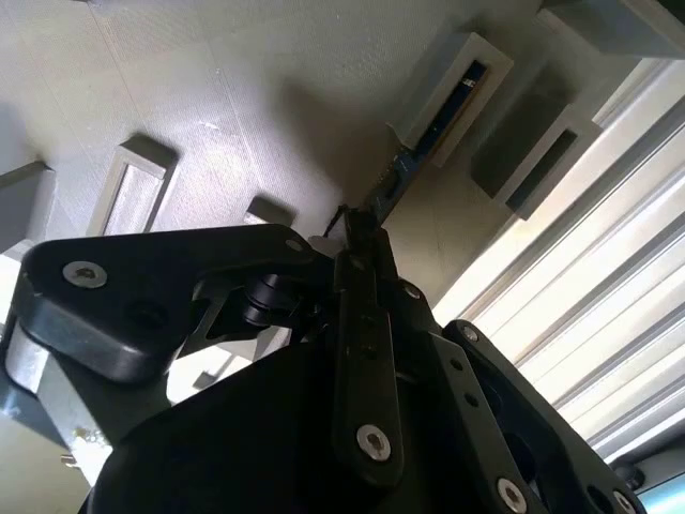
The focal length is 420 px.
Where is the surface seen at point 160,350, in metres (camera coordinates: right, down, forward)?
(-0.029, 0.015, 0.068)

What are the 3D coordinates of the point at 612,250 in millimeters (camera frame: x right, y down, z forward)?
(115, -3, 178)

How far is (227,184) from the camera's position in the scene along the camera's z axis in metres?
0.155

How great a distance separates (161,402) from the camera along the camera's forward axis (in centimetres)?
6.9

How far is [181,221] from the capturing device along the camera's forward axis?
0.161 metres

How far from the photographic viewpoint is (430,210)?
160 millimetres

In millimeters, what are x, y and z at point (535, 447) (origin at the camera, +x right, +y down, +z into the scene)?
(41, 40, 88)

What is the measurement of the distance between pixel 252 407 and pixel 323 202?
0.101 metres

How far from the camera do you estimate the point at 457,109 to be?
126 mm

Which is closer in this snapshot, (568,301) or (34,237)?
(34,237)

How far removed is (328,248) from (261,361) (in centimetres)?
5.4

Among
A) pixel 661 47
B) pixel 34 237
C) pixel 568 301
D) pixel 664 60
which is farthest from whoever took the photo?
pixel 568 301

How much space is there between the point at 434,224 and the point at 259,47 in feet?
0.285

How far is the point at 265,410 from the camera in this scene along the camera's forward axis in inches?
2.74

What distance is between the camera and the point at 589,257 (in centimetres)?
18.0

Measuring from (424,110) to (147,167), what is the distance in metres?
0.095

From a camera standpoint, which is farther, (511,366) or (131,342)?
(511,366)

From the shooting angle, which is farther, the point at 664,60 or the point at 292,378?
the point at 664,60

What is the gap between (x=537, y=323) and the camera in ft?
0.644

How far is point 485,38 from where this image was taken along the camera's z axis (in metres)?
0.134

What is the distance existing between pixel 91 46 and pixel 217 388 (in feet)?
0.407

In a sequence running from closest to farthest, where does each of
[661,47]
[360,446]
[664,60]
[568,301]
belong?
1. [360,446]
2. [661,47]
3. [664,60]
4. [568,301]

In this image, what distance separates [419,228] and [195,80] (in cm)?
9.4
